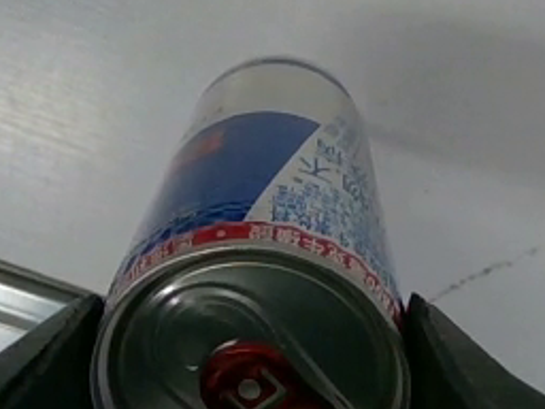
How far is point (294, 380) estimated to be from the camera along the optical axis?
0.13 metres

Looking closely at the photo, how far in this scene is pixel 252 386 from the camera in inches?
5.11

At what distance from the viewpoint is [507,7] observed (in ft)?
1.10

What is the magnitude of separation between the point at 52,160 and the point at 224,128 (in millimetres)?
190

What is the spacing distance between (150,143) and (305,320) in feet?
0.78

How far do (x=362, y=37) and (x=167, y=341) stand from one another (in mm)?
235

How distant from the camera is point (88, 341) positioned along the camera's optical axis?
5.23 inches

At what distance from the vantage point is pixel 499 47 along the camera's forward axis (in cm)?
33.9

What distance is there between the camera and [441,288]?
0.36 m

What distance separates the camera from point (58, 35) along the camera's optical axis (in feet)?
1.13

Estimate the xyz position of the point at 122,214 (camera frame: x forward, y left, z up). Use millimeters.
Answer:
(360, 64, -4)

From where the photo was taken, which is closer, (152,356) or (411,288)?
(152,356)

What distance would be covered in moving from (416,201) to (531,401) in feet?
0.86

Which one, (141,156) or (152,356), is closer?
(152,356)

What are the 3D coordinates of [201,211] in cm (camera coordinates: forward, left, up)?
(13.9, 1.2, -0.1)

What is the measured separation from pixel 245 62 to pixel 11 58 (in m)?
0.10

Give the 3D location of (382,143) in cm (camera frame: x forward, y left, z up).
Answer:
(35.0, -4.6, 2.5)

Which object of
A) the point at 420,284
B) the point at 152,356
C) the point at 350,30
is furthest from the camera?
the point at 420,284

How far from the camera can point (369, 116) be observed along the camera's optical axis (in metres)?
0.35

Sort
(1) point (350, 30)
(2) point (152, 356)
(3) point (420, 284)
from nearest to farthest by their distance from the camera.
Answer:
(2) point (152, 356), (1) point (350, 30), (3) point (420, 284)

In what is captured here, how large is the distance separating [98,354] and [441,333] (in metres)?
0.05

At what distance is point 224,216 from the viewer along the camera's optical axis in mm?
135

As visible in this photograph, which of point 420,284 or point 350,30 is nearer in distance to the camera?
point 350,30
